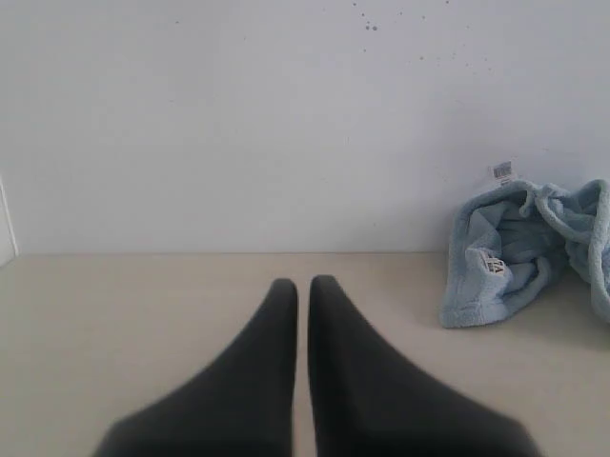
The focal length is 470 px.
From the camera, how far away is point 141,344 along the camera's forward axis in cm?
50.2

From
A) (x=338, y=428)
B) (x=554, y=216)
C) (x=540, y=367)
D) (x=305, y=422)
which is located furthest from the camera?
(x=554, y=216)

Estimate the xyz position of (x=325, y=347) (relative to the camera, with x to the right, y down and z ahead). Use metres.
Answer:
(0.004, 0.025, 0.084)

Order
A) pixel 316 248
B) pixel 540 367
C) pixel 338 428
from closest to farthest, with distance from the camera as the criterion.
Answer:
pixel 338 428 → pixel 540 367 → pixel 316 248

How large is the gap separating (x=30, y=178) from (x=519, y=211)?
26.05 inches

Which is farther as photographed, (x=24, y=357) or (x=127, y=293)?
(x=127, y=293)

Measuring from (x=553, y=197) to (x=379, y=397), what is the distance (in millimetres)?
549

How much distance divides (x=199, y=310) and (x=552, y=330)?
1.295 ft

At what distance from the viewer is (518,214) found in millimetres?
574

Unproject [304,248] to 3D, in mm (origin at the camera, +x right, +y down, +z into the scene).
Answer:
(3, 63, 712)

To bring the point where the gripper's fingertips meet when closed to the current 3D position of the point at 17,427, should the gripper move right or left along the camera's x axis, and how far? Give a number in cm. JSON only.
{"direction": "left", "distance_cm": 24.0}

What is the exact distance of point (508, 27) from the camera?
58.7 centimetres

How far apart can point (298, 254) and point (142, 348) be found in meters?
0.280

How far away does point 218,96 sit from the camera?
0.630 metres

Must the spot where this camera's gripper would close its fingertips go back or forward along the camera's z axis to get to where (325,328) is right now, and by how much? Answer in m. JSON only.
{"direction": "back", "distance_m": 0.031}

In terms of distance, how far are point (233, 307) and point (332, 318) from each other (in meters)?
0.491

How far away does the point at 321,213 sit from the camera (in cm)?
69.0

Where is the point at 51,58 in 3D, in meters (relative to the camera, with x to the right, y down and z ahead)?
(-0.327, -0.194, 0.617)

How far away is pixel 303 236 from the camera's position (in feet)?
2.311

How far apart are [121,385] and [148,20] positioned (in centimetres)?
43.3

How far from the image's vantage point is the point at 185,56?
0.613 meters

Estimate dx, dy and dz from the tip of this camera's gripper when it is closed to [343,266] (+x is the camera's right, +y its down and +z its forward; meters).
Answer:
(0.057, 0.052, 0.548)

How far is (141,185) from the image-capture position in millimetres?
678

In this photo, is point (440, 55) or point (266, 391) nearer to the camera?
point (266, 391)

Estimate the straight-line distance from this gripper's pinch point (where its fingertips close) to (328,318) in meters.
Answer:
0.029

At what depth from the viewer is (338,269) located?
65.5cm

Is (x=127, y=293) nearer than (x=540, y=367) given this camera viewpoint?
No
